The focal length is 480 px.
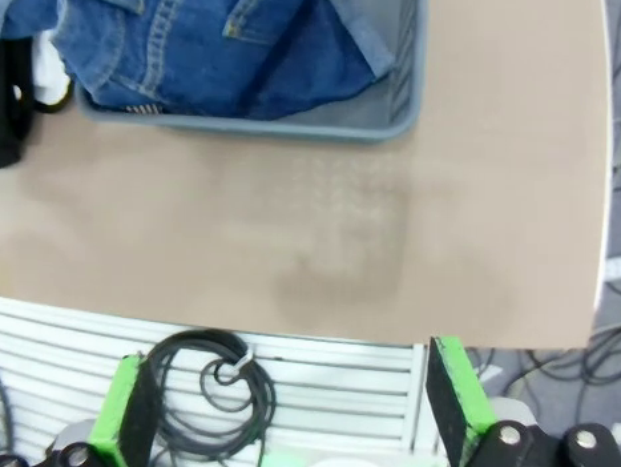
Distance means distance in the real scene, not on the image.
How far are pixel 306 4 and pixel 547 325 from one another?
0.344 metres

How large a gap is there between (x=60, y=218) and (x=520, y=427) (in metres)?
0.452

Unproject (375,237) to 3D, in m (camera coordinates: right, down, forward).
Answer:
(0.054, 0.003, 0.400)

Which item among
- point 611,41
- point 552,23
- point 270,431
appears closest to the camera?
point 552,23

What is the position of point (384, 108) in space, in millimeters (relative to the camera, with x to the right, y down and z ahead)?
(61, -103, 386)

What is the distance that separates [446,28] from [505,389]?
1182mm

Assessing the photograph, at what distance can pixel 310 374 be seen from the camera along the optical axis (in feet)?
1.849

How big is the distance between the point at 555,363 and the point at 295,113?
122.2 cm

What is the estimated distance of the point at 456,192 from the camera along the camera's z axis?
389mm

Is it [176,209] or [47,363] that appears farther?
[47,363]

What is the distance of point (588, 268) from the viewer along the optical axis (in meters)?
0.380

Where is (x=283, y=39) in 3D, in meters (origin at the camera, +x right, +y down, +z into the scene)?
(-0.022, -0.158, 0.374)

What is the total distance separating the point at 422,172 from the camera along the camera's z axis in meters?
0.391

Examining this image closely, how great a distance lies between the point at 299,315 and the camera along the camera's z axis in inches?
16.24

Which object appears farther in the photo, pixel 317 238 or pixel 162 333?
pixel 162 333

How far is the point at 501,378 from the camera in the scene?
1.274 meters

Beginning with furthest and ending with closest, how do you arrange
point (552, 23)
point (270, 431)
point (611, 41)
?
1. point (611, 41)
2. point (270, 431)
3. point (552, 23)

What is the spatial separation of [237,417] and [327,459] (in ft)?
0.412

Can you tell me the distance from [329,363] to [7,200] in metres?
0.408

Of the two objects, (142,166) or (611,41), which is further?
(611,41)

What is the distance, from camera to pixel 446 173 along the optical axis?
1.277 ft

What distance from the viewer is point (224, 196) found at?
1.352 feet

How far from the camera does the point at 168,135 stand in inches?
16.29
